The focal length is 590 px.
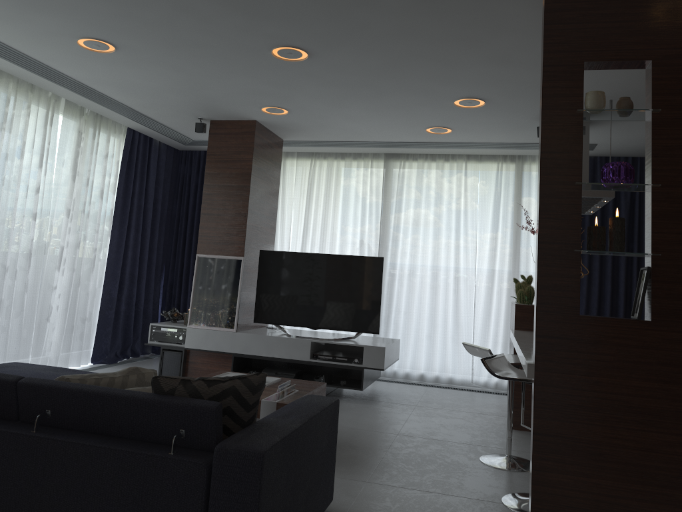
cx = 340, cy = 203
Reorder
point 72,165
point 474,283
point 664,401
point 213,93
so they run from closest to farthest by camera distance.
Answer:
1. point 664,401
2. point 213,93
3. point 72,165
4. point 474,283

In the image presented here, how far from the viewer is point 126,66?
449cm

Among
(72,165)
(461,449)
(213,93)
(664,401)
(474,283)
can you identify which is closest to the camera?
(664,401)

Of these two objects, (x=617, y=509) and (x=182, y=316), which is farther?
(x=182, y=316)

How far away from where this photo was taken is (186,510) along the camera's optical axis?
190 centimetres

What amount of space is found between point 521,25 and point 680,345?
1878 mm

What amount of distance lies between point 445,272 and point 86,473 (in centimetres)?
501

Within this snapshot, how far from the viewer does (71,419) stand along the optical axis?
2.15 m

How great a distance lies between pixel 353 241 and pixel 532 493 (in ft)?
15.0

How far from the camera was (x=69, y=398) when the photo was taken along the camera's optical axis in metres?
2.14

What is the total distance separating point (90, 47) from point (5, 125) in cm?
135

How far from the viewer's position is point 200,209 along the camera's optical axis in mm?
7393

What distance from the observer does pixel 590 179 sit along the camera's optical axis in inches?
247

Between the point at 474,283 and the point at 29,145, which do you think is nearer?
the point at 29,145

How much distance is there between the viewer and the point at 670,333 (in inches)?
94.4

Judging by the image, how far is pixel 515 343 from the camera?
365cm

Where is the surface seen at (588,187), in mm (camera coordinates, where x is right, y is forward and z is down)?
(1101, 2619, -70)

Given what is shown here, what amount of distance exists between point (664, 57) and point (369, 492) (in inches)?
97.9

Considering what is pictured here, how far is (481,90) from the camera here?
4464 millimetres

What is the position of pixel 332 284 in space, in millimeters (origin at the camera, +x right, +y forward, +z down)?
(-78, 5522, 758)

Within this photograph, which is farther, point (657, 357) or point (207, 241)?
point (207, 241)

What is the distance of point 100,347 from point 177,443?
4.68m

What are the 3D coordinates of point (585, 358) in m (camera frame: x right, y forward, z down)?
(1.02, 2.46, 0.65)
